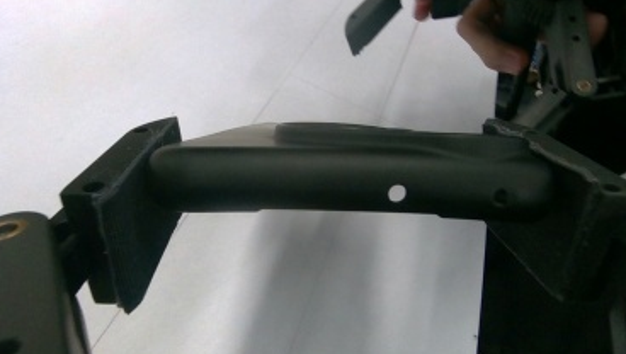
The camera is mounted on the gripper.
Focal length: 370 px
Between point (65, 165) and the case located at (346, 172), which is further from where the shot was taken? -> point (65, 165)
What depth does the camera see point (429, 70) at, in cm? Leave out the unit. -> 39.7
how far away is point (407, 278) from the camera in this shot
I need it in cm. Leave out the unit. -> 25.0
